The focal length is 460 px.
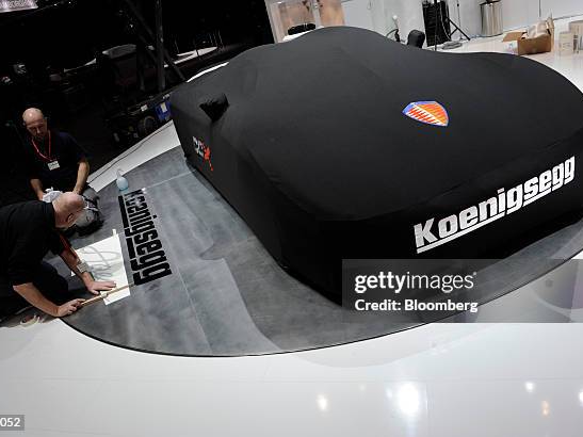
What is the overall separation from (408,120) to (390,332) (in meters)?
0.95

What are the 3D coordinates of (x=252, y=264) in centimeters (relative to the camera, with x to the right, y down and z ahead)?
(-22, 26, 258)

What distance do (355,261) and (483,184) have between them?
0.60 m

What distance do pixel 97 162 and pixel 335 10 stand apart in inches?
166

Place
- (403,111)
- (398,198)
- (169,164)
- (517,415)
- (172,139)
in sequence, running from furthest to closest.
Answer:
(172,139) > (169,164) > (403,111) > (398,198) > (517,415)

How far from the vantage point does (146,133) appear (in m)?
5.75

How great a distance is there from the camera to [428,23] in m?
6.51

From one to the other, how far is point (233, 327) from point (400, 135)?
1167 mm

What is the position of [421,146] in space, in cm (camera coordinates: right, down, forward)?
(56, -31, 200)

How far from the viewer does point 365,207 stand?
185 cm

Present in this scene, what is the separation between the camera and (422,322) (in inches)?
76.5

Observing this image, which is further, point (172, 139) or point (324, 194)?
point (172, 139)

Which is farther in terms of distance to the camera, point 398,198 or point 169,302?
point 169,302

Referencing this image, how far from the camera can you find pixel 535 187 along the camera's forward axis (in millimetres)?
1976

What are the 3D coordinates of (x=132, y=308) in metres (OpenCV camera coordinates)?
(-0.87, 0.49, 2.51)

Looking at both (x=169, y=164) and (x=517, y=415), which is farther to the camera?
(x=169, y=164)

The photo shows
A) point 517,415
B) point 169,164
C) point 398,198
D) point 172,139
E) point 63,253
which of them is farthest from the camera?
point 172,139

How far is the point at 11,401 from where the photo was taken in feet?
7.05

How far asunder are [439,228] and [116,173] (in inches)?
142

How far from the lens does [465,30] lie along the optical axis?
658 centimetres

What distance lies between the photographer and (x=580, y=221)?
90.0 inches

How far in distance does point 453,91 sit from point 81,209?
2.01m

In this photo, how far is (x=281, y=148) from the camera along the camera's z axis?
2.15 meters
